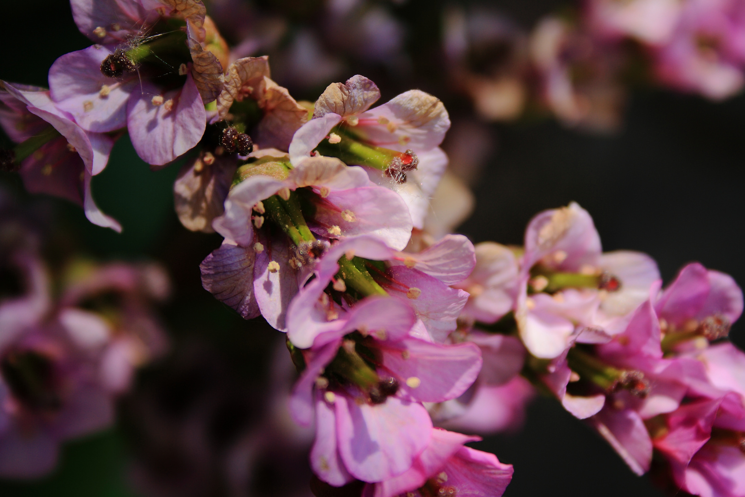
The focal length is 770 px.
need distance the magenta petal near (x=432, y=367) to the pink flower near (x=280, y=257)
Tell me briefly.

Roughly 20 mm.

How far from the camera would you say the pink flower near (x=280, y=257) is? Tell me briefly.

82 mm.

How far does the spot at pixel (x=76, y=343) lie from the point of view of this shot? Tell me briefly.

Estimated at 113 mm.

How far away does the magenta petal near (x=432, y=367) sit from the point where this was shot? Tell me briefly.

Roughly 79 mm from the viewpoint.

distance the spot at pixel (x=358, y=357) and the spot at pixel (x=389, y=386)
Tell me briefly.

The distance is about 5 mm.

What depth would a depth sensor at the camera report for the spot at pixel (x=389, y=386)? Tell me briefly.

That's 78 mm.

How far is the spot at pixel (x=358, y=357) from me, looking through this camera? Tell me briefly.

Looks like 80 mm.

